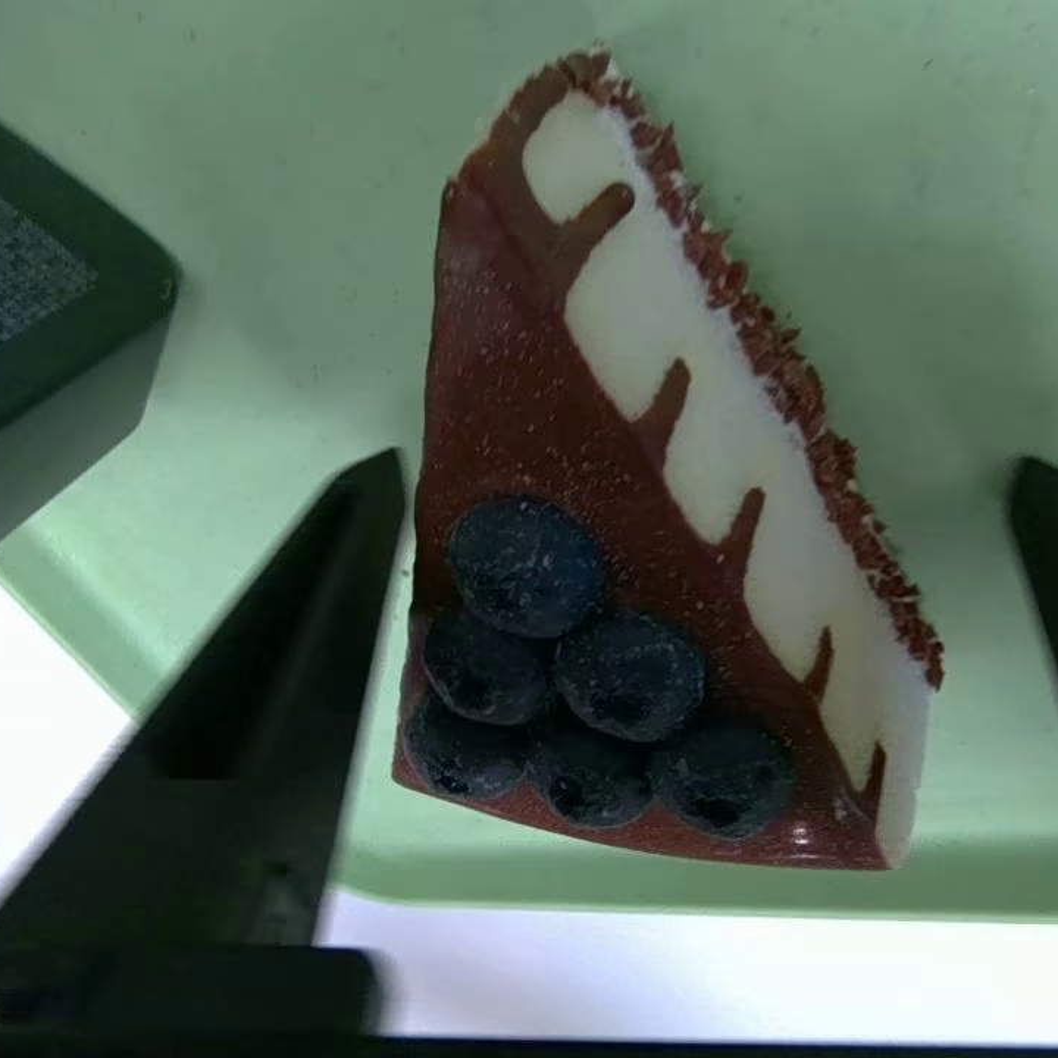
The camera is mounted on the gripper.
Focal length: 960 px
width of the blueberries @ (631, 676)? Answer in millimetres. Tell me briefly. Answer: 15 mm
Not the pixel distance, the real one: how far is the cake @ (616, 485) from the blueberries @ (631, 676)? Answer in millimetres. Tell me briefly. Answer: I'd say 20 mm.
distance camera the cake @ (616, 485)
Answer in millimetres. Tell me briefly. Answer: Close to 89 mm.
